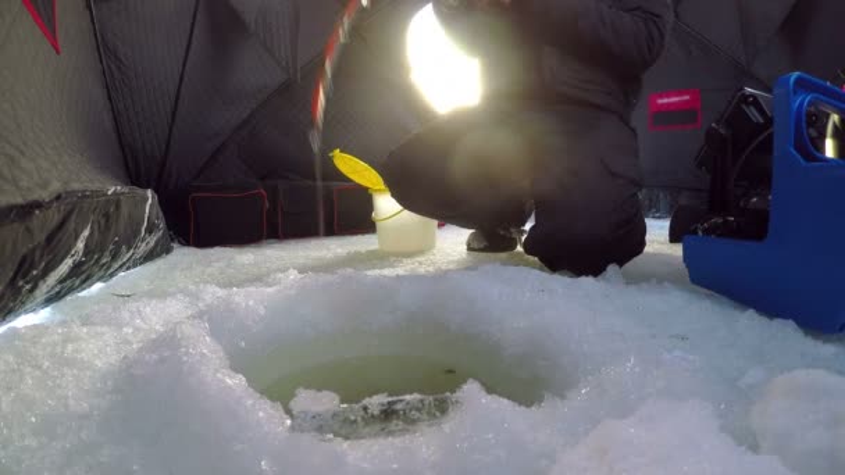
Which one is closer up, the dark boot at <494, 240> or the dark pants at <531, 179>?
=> dark pants
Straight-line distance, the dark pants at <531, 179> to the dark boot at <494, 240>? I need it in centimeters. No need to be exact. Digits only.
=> 36
